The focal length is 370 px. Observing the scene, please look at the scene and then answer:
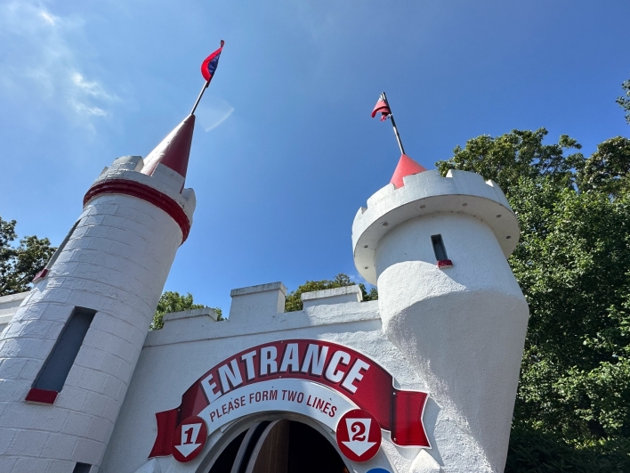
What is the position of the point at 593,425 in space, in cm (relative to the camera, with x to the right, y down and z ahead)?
(973, 658, 1294)

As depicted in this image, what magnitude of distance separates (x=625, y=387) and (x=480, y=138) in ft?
41.1

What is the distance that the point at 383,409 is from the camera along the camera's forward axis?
18.4 feet

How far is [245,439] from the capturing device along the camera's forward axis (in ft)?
22.7

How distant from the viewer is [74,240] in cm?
759

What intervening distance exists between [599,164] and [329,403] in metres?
21.3

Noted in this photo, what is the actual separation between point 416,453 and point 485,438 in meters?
0.96

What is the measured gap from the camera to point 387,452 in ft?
17.4

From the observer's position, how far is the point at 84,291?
6.92m

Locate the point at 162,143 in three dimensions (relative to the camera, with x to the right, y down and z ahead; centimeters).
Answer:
(-424, -257, 1036)

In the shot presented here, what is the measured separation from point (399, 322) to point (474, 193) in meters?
2.62

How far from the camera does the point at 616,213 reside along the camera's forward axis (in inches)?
441

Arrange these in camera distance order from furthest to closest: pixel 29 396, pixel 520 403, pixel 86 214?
pixel 520 403 → pixel 86 214 → pixel 29 396

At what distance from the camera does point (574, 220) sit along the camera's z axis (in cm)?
1140

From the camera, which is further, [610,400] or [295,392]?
[610,400]

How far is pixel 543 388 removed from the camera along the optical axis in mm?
11079

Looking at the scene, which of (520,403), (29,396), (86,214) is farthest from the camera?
(520,403)

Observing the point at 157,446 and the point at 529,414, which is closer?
the point at 157,446

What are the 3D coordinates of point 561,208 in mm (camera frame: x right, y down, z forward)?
(7928, -888, 11966)

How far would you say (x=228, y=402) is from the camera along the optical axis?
6438 mm

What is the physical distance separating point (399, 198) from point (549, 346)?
8.68m

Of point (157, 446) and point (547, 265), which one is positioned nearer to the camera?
point (157, 446)

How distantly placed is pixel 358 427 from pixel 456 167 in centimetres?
1561
